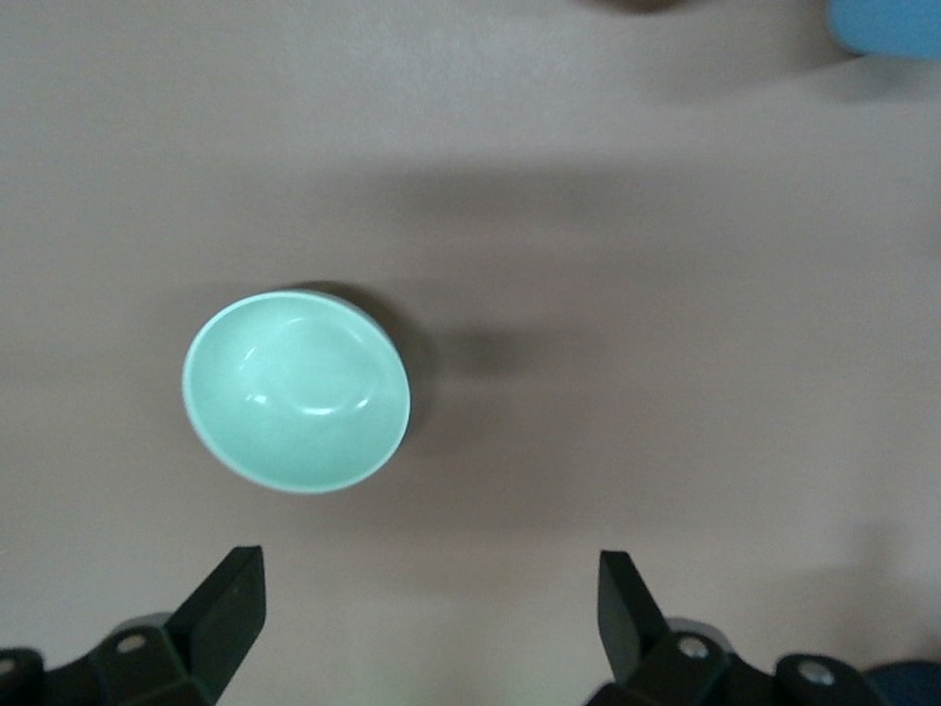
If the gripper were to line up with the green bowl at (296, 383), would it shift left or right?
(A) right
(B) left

B

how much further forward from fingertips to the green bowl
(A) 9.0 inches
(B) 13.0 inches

A

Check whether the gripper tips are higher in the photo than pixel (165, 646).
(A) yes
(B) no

A

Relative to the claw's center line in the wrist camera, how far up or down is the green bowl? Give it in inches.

Up by 0.6 inches

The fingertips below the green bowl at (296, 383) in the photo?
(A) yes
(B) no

A

